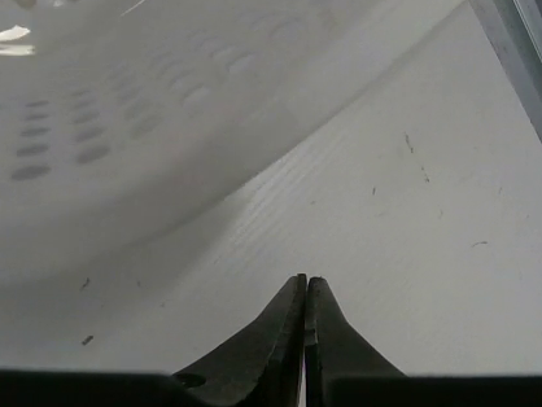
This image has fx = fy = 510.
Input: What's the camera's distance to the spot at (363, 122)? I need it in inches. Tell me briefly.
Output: The spot at (363, 122) lies at roughly 7.7in from the camera.
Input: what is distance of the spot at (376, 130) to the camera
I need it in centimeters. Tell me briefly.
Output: The estimated depth of the spot at (376, 130) from the camera is 19.8cm.
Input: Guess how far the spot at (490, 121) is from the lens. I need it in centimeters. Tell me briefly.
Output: In camera coordinates, the spot at (490, 121) has a depth of 21.3cm.
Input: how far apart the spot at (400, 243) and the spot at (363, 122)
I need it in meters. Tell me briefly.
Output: Measured in 3D, the distance from the spot at (400, 243) to the spot at (363, 122) is 0.056m.
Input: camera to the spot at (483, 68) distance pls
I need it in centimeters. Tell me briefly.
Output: Seen from the camera, the spot at (483, 68) lies at a depth of 20.4cm.
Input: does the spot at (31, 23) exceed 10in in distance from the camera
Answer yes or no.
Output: No
